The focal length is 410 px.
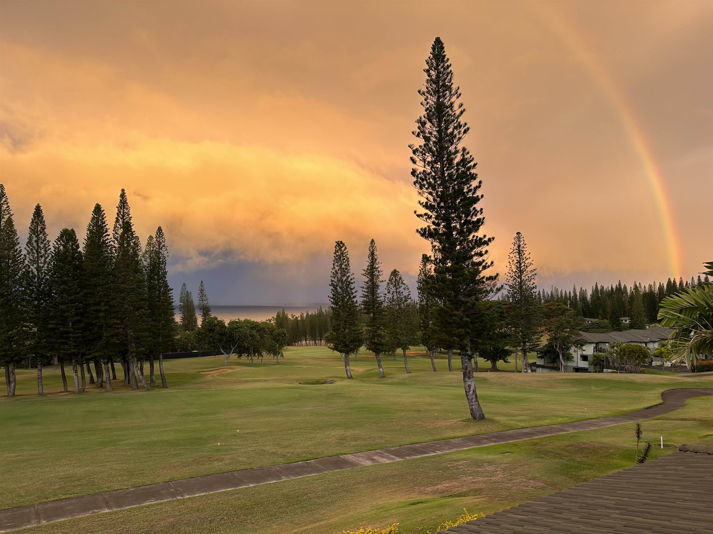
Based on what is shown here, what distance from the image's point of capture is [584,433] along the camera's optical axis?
19.0 m

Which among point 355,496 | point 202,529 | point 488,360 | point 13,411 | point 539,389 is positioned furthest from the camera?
point 488,360

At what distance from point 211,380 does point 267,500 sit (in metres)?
48.1

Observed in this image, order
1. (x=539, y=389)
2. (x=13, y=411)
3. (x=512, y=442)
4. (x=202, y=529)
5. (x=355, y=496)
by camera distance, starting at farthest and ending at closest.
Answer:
1. (x=539, y=389)
2. (x=13, y=411)
3. (x=512, y=442)
4. (x=355, y=496)
5. (x=202, y=529)

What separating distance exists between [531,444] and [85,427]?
2260 centimetres

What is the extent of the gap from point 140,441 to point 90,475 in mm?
5149

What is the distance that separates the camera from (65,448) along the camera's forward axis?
17.3 metres

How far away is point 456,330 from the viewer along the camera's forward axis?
23.8 meters

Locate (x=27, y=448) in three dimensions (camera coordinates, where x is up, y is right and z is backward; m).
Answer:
(-7.71, -13.94, -17.47)

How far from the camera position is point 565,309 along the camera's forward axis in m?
78.1

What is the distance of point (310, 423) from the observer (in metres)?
22.3

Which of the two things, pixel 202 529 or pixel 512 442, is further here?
pixel 512 442

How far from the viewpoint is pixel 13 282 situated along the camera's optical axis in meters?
41.3

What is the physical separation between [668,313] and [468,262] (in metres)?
12.6

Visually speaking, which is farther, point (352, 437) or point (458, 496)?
point (352, 437)

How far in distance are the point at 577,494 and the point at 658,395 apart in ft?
117

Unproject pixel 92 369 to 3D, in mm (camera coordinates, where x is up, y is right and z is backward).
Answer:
(-18045, -46680, -72750)

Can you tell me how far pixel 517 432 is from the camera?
20078 millimetres

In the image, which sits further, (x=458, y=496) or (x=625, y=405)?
(x=625, y=405)

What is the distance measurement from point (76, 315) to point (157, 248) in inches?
496

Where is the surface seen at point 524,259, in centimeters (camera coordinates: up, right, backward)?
(121, 2547, -6244)

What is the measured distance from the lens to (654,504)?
6.16 m

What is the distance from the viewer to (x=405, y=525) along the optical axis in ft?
27.7
